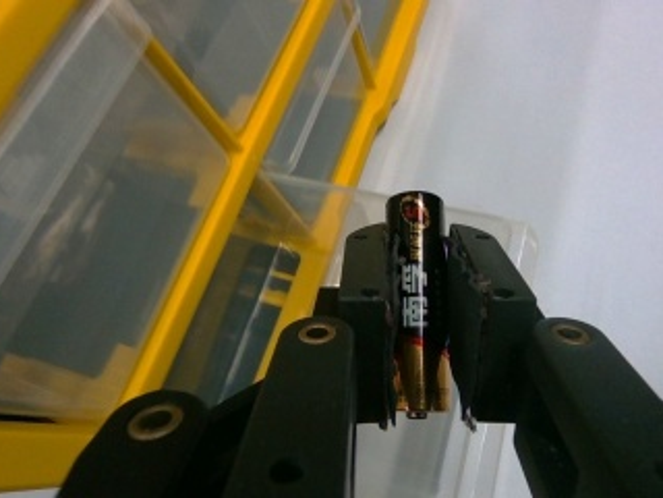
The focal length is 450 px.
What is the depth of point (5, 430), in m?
0.12
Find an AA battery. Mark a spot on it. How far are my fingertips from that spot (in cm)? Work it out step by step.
Where the fingertips would meet: at (413, 279), depth ≈ 11.4 cm
AA battery: at (415, 225), depth ≈ 10.2 cm
Forward = object depth - fingertip depth = 10.2 - 11.4 = -1.2 cm
Right of the fingertips ≈ 0.0 cm
Down from the fingertips ≈ -1.3 cm
Straight-line distance = √(forward² + right² + down²) = √((-1.2)² + 0.0² + (-1.3)²) = 1.8 cm
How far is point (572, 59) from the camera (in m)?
0.32
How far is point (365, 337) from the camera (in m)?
0.08
